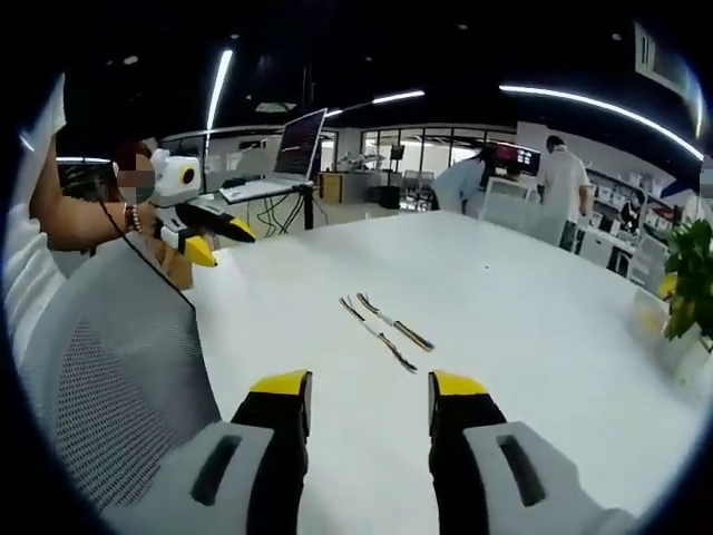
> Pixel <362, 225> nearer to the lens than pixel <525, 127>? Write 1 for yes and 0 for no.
1
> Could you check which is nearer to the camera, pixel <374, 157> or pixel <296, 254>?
Pixel <296, 254> sits closer.
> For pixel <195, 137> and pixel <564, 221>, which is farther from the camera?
The more distant is pixel <195, 137>.
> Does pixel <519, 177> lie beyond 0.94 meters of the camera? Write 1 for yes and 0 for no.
1
